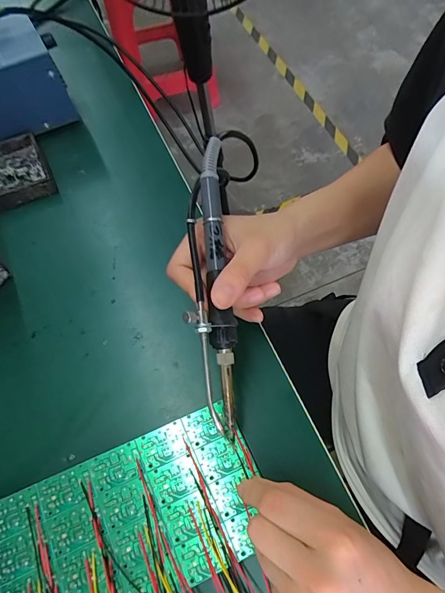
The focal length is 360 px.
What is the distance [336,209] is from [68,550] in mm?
326

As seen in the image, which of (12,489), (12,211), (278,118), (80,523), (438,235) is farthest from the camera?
(278,118)

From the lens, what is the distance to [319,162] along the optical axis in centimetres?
153.1

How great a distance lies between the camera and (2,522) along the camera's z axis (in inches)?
8.80

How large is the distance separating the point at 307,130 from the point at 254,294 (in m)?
1.589

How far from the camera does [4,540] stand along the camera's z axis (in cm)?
21.7

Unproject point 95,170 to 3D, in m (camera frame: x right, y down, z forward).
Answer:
(-0.131, -0.125, 0.429)

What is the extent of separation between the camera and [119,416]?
0.271m

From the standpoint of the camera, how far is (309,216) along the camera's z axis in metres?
0.305

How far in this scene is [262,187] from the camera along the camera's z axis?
147.0 centimetres

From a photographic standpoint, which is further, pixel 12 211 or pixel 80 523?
pixel 12 211

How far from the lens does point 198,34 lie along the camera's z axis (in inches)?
29.62

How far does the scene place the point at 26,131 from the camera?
449 mm

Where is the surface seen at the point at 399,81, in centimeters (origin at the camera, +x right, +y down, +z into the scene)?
(84.6, -98.1, 186.4)

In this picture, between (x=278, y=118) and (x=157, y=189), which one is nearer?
(x=157, y=189)

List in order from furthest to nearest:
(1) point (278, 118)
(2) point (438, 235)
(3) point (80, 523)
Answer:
(1) point (278, 118)
(3) point (80, 523)
(2) point (438, 235)

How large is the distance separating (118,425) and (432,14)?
8.811 ft

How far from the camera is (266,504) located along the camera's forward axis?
7.07 inches

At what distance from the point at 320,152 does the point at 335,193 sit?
1.356 metres

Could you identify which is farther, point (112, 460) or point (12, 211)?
point (12, 211)

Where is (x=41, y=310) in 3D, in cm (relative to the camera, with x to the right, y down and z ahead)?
(-15.5, 1.7, 33.1)

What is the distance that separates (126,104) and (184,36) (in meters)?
0.323

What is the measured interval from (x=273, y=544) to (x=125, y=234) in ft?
0.989
